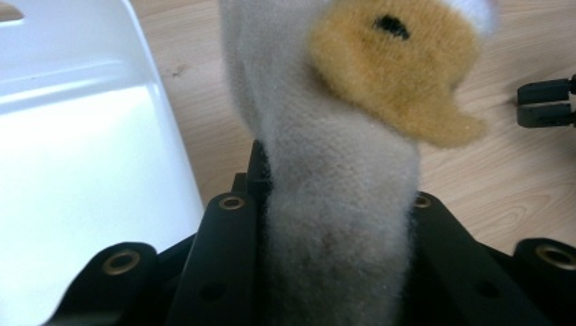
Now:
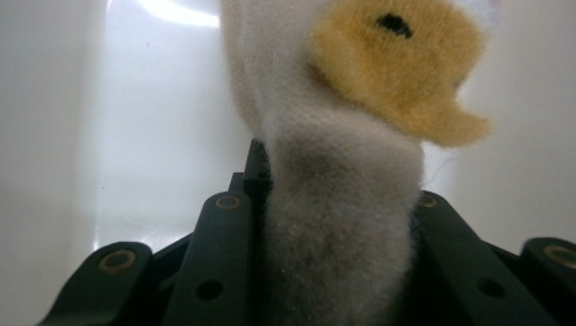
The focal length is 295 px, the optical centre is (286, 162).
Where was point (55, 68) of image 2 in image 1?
out of view
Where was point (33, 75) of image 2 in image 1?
out of view
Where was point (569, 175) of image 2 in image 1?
hidden
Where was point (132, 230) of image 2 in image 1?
out of view
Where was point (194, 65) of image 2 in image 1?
out of view
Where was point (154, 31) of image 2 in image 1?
out of view
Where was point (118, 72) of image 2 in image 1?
out of view
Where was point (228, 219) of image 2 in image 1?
on the gripper
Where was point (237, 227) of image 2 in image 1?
on the gripper
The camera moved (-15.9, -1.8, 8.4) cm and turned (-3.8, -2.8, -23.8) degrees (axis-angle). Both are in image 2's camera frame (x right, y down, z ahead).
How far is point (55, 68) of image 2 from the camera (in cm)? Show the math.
Same point in image 1: out of view, so can't triangulate
Depth by eye ≈ 11.4 cm
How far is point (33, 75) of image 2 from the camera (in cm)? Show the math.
Same point in image 1: out of view, so can't triangulate
Depth by eye ≈ 11.1 cm
